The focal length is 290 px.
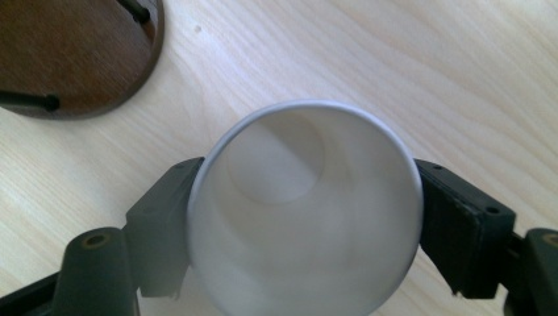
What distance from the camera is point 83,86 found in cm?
14.4

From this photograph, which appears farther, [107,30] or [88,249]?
[107,30]

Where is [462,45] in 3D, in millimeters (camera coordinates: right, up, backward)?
(107, 65, -164)

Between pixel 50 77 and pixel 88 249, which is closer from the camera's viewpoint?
pixel 88 249

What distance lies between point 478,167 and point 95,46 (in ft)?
0.727

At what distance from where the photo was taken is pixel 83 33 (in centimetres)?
14.2

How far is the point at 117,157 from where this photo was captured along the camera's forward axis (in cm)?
15.7

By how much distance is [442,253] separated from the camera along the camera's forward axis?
77 mm

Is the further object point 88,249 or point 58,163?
point 58,163

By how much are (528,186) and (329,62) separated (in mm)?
141

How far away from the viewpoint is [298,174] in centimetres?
16.1

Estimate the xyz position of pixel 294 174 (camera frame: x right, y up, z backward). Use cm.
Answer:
(0.9, -0.9, -16.1)

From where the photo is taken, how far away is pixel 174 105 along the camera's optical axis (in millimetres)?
157

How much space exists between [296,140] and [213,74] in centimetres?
5.8

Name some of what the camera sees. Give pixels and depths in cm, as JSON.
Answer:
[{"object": "single white paper cup", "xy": [305, 211], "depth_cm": 14.4}]

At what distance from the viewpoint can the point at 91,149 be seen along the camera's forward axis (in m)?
0.156

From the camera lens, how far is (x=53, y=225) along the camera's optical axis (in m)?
0.157
